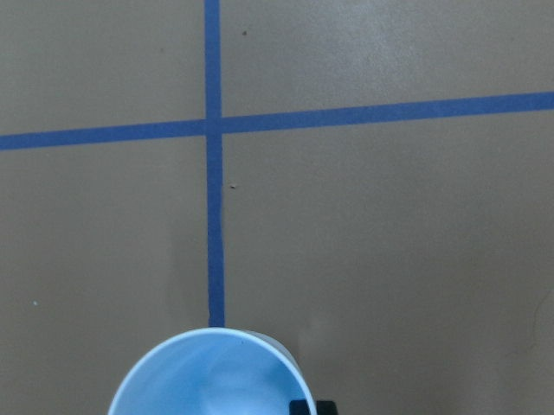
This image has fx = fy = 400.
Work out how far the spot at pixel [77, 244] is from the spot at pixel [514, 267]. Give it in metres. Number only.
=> 0.259
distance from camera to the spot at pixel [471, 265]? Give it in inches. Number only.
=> 8.7
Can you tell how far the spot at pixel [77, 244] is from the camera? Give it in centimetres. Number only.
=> 25.4
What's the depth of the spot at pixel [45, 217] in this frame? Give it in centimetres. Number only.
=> 25.8
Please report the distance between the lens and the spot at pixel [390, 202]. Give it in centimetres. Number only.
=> 22.9
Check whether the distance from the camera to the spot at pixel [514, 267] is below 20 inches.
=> Yes.
